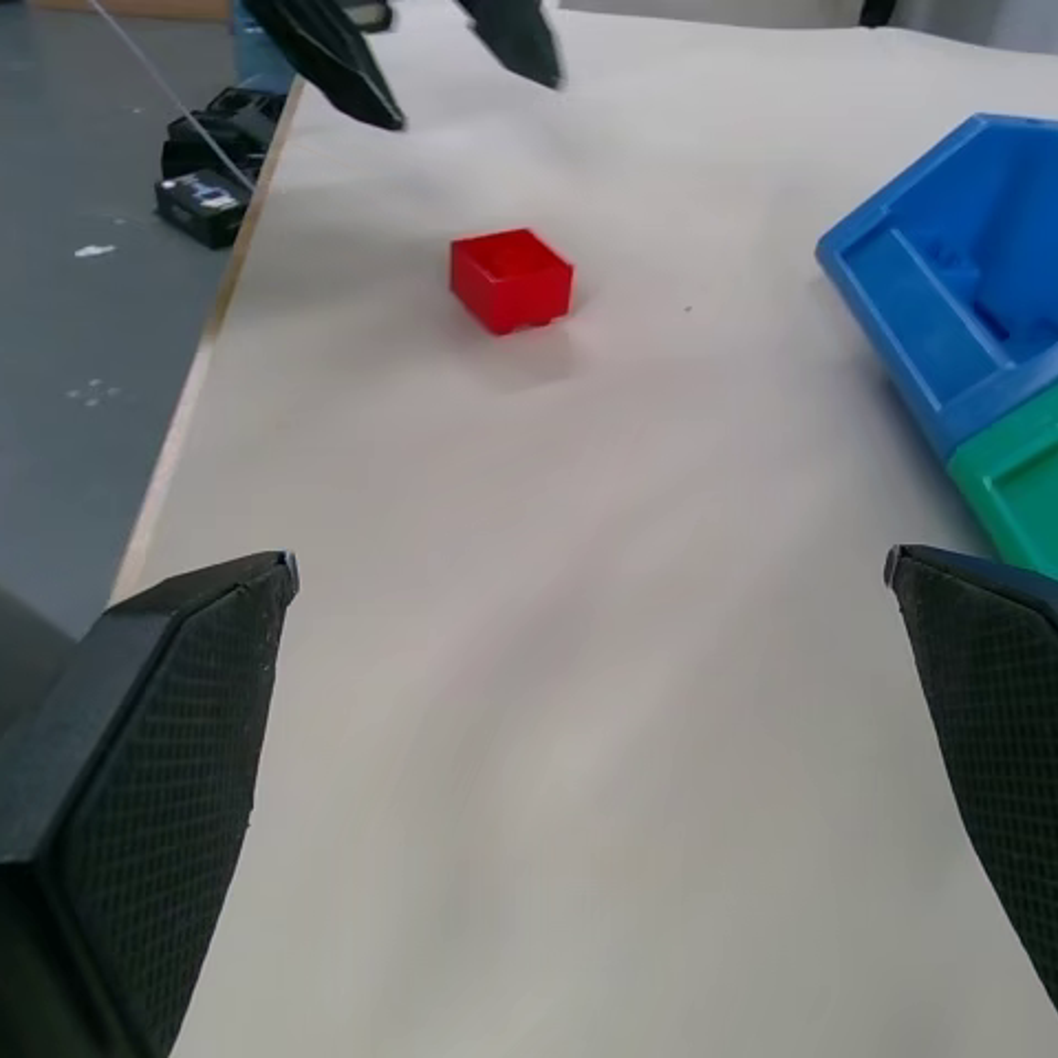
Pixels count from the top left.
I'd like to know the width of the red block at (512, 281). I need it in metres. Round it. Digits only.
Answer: 0.04
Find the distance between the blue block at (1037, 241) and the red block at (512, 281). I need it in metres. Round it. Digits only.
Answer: 0.18
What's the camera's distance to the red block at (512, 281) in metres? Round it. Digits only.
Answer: 0.29
